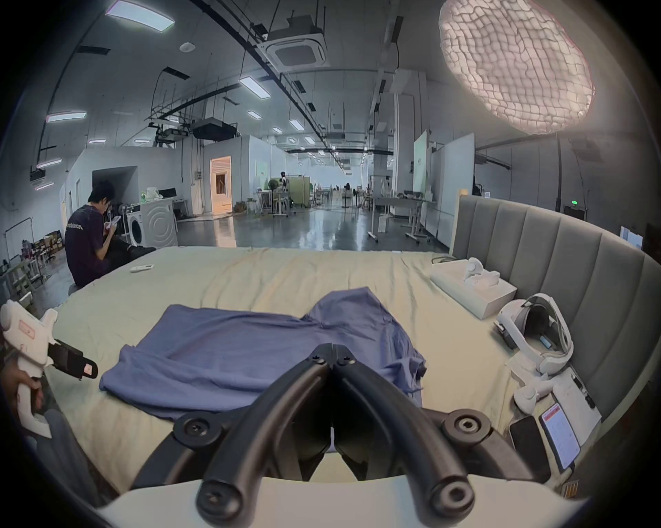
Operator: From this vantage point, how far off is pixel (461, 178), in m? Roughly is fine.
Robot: Around 2.28 meters.
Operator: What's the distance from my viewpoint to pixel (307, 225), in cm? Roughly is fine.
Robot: Somewhere near 451 centimeters.
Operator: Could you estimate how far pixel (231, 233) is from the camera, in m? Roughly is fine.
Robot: Somewhere near 3.92 meters.
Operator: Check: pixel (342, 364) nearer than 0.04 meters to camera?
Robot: no
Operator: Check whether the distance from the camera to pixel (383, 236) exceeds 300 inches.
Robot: no
